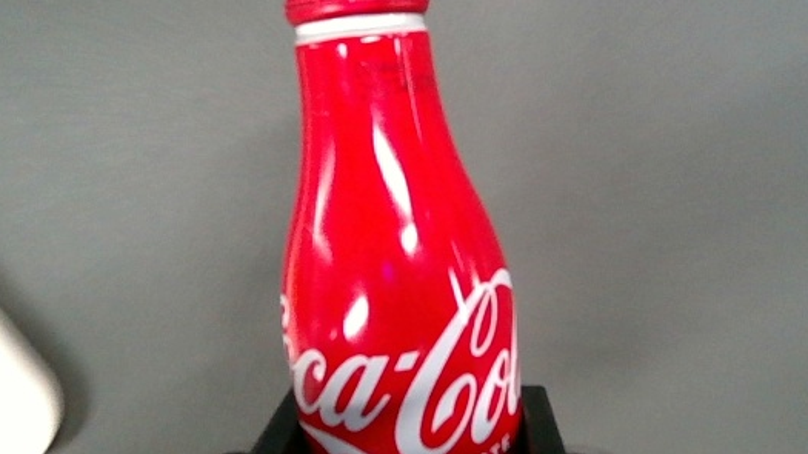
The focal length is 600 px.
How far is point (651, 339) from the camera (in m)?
0.297
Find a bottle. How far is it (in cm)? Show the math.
Pixel: (399, 317)
Opposite edges: (286, 257), (497, 241)
Size in the image = √((497 - 286)² + (257 - 241)²) = 212 px
Real size ≈ 4.2 cm
Depth = focal length · real size / size in the image = 600 · 4.2 / 212 = 11.9 cm
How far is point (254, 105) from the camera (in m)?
0.252
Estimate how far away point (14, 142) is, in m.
0.245
